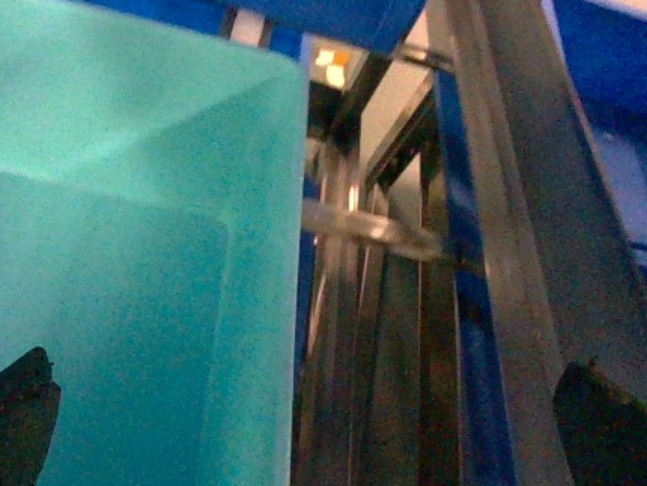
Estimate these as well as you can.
how far left-right is the turquoise bin relative to the hand
In centimeters, please. Tell me briefly.
It comes to 12.1 cm to the left.

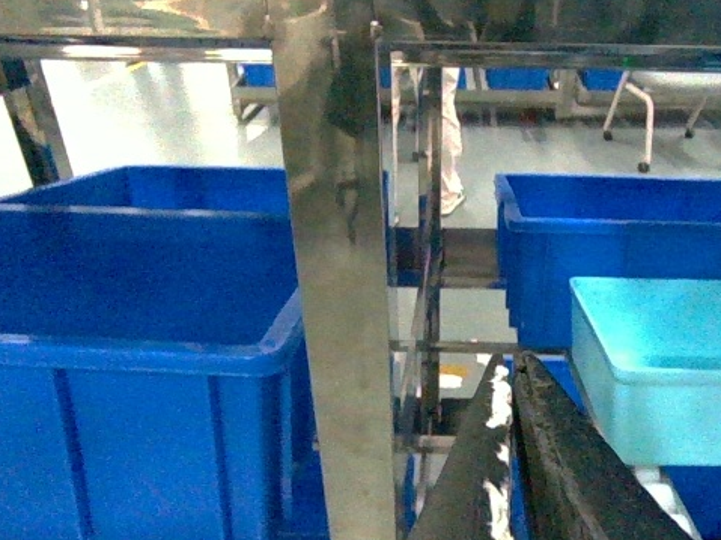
how far left-right is the bin at 136,414 relative to the hand
In centimeters, please. Tell me briefly.
It comes to 21.5 cm to the left.

